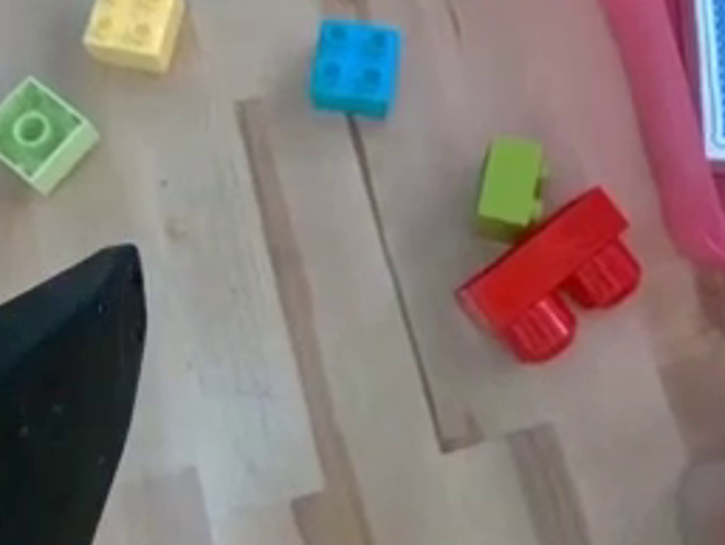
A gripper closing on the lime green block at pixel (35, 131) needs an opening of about 1.5in.
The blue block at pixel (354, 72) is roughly 1.3in across.
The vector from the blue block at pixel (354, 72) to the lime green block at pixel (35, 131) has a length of 5.0in.
